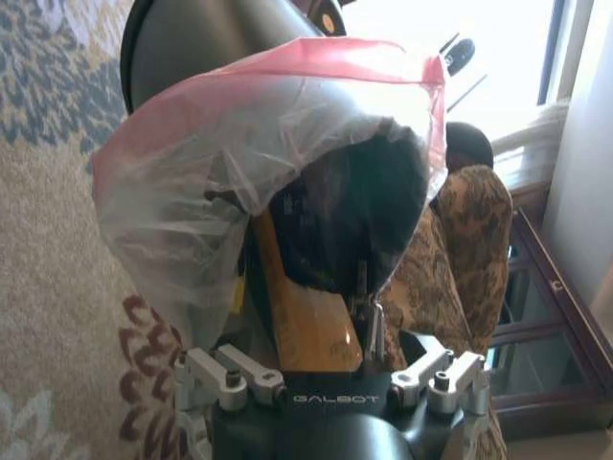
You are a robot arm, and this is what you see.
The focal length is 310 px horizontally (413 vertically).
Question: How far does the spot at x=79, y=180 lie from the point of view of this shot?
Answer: 21.4 inches

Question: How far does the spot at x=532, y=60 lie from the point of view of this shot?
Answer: 109.8 inches

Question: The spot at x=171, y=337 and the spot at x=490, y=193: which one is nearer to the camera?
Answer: the spot at x=171, y=337

